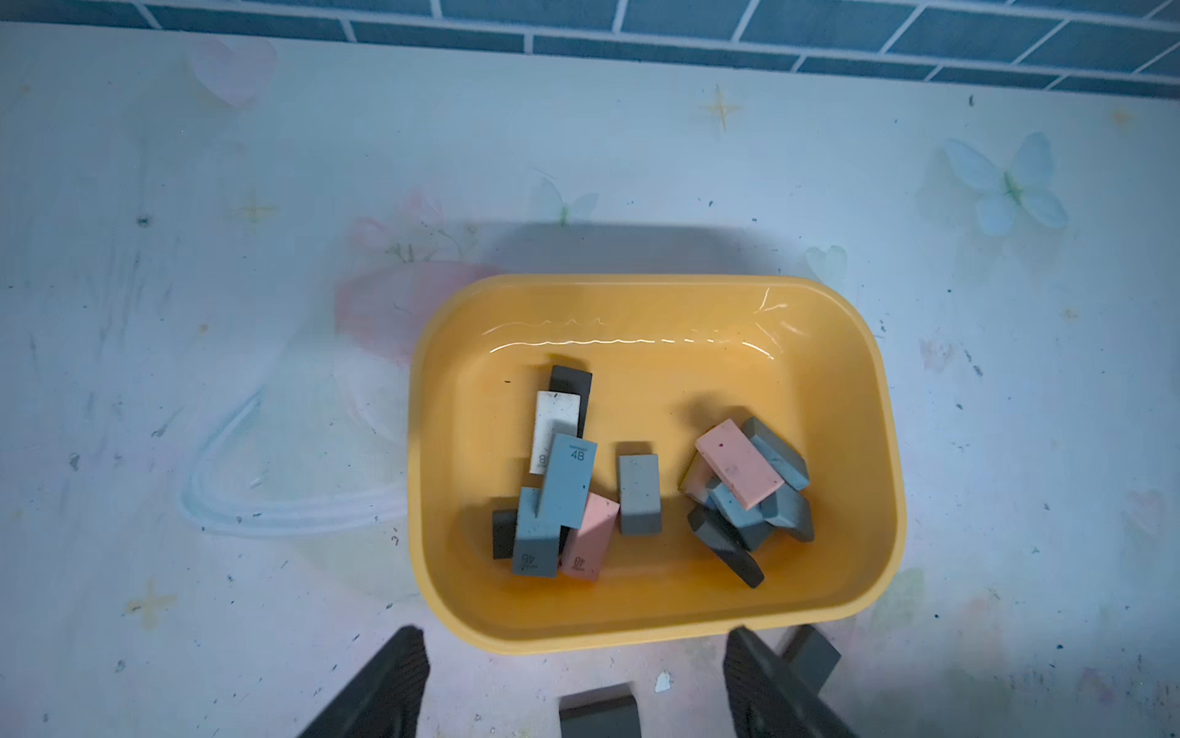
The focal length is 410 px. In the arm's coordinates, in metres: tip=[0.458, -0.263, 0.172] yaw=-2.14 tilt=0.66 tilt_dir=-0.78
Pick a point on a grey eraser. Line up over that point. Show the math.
Grey eraser: pixel (638, 496)
Spot straight below the gripper: (542, 530)
Gap right in the picture ≈ 0.058 m
Gap up in the picture ≈ 0.016 m
Picture right, in the arm's axes = (cos(yaw), sin(yaw)) = (cos(-2.14), sin(-2.14)) = (-0.539, -0.842)
Picture up, in the arm's axes = (-sin(yaw), cos(yaw)) = (0.842, -0.539)
Move = gap right × picture right + gap up × picture up = 0.058 × (-0.539, -0.842) + 0.016 × (0.842, -0.539) = (-0.018, -0.057) m
Target = tip + move = (0.458, -0.263) + (-0.018, -0.057) = (0.440, -0.320) m
Distance to move = √((-0.018)² + (-0.057)²) = 0.060 m
Lined up already (within 0.02 m)? 0.060 ≥ 0.02, so no
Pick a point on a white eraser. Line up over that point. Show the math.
White eraser: pixel (555, 428)
Spot straight below the gripper: (542, 530)
Gap right in the picture ≈ 0.006 m
Gap up in the picture ≈ 0.051 m
Picture right, in the arm's axes = (cos(yaw), sin(yaw)) = (cos(-2.14), sin(-2.14)) = (-0.539, -0.842)
Picture up, in the arm's axes = (-sin(yaw), cos(yaw)) = (0.842, -0.539)
Move = gap right × picture right + gap up × picture up = 0.006 × (-0.539, -0.842) + 0.051 × (0.842, -0.539) = (0.040, -0.033) m
Target = tip + move = (0.458, -0.263) + (0.040, -0.033) = (0.498, -0.296) m
Distance to move = √(0.040² + (-0.033)²) = 0.052 m
Lined up already (within 0.02 m)? 0.052 ≥ 0.02, so no
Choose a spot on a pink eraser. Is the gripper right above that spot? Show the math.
Pink eraser: pixel (739, 473)
Spot straight below the gripper: (542, 530)
Gap right in the picture ≈ 0.107 m
Gap up in the picture ≈ 0.028 m
Picture right, in the arm's axes = (cos(yaw), sin(yaw)) = (cos(-2.14), sin(-2.14)) = (-0.539, -0.842)
Picture up, in the arm's axes = (-sin(yaw), cos(yaw)) = (0.842, -0.539)
Move = gap right × picture right + gap up × picture up = 0.107 × (-0.539, -0.842) + 0.028 × (0.842, -0.539) = (-0.034, -0.105) m
Target = tip + move = (0.458, -0.263) + (-0.034, -0.105) = (0.424, -0.368) m
Distance to move = √((-0.034)² + (-0.105)²) = 0.110 m
Lined up (within 0.02 m)? 0.110 ≥ 0.02, so no
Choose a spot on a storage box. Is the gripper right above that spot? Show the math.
Storage box: pixel (885, 447)
Spot straight below the gripper: (542, 530)
Gap right in the picture ≈ 0.176 m
Gap up in the picture ≈ 0.041 m
Picture right, in the arm's axes = (cos(yaw), sin(yaw)) = (cos(-2.14), sin(-2.14)) = (-0.539, -0.842)
Picture up, in the arm's axes = (-sin(yaw), cos(yaw)) = (0.842, -0.539)
Move = gap right × picture right + gap up × picture up = 0.176 × (-0.539, -0.842) + 0.041 × (0.842, -0.539) = (-0.060, -0.170) m
Target = tip + move = (0.458, -0.263) + (-0.060, -0.170) = (0.398, -0.433) m
Distance to move = √((-0.060)² + (-0.170)²) = 0.180 m
Lined up (within 0.02 m)? 0.180 ≥ 0.02, so no
